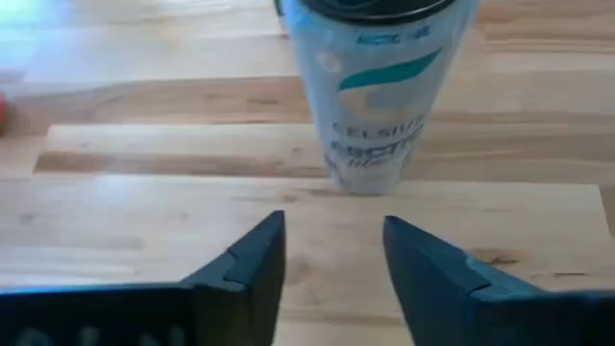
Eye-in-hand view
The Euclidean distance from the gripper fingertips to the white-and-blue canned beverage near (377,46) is 0.060 m.
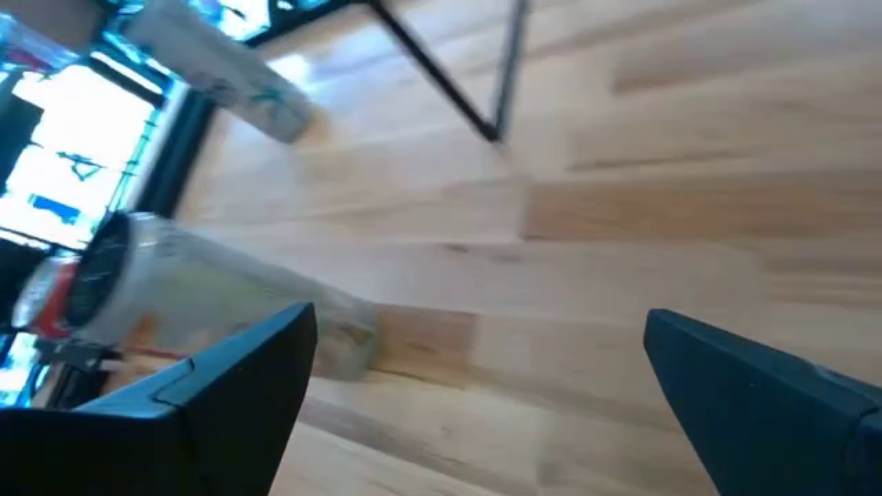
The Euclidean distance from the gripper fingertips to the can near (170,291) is 0.147 m.
